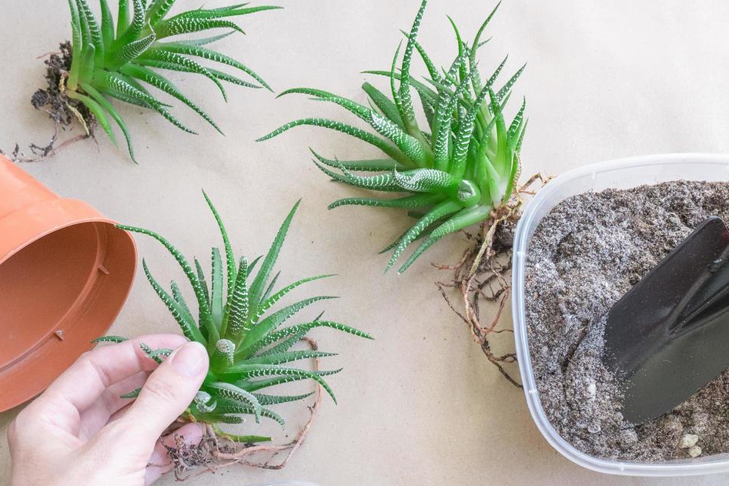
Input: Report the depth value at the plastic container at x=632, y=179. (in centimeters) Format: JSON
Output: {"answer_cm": 58.1}
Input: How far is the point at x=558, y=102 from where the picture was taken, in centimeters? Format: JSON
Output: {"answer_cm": 62.8}
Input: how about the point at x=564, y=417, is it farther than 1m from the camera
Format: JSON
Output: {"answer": false}
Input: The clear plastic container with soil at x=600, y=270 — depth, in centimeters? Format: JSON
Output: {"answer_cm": 56.2}
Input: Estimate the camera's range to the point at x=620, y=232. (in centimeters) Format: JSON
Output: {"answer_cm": 56.5}
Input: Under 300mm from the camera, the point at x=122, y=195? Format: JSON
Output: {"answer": false}
